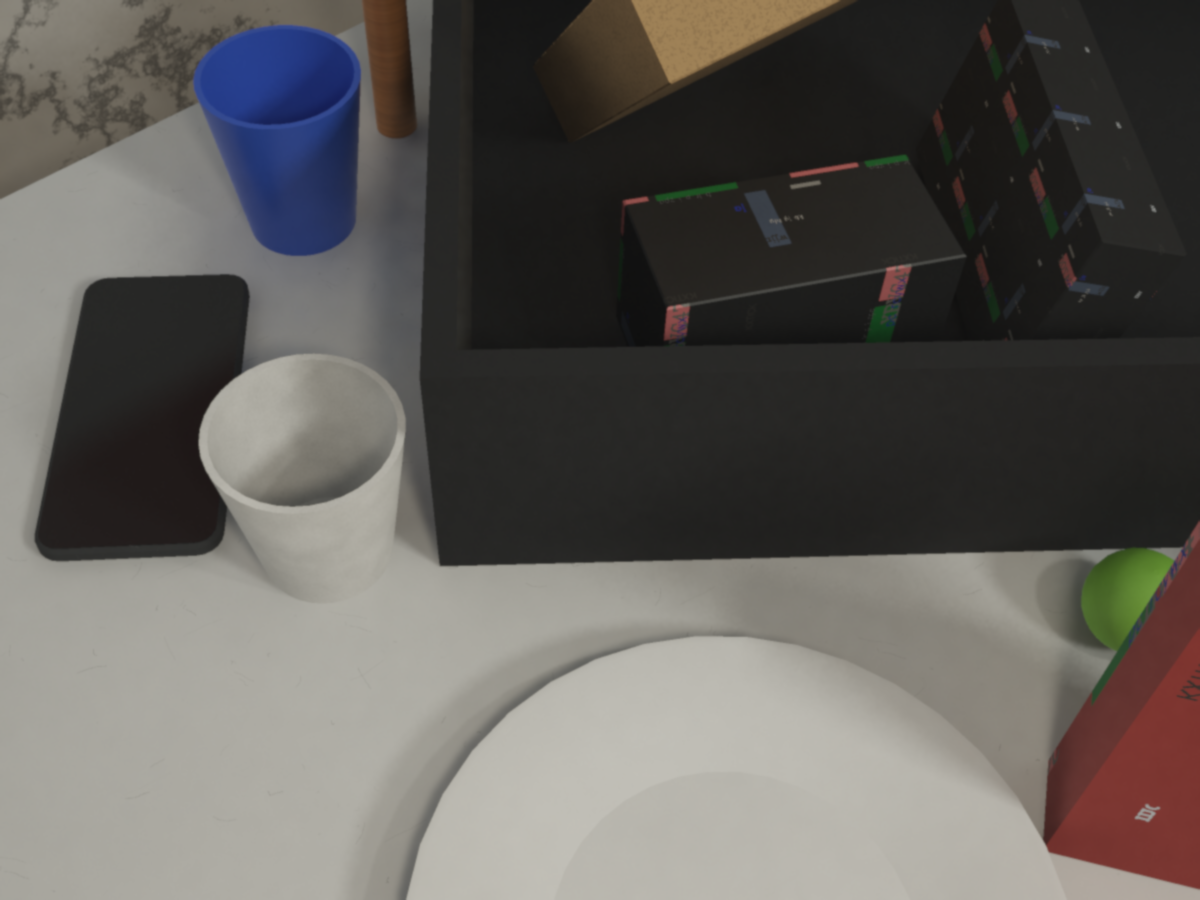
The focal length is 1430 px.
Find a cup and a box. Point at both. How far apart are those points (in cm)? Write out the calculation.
Cup: pixel (309, 459), depth ≈ 59.0 cm
Box: pixel (789, 261), depth ≈ 59.8 cm
Offset across the image ≈ 21.6 cm
Depth offset = 59.8 - 59.0 = 0.8 cm
Straight-line distance = sqrt(offset across the image^2 + depth offset^2) = sqrt(21.6^2 + 0.8^2) = 21.6 cm
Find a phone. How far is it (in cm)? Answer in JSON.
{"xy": [142, 419], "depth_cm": 62.4}
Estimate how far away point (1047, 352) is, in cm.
51.4
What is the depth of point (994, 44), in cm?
67.3
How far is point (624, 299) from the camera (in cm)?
65.2
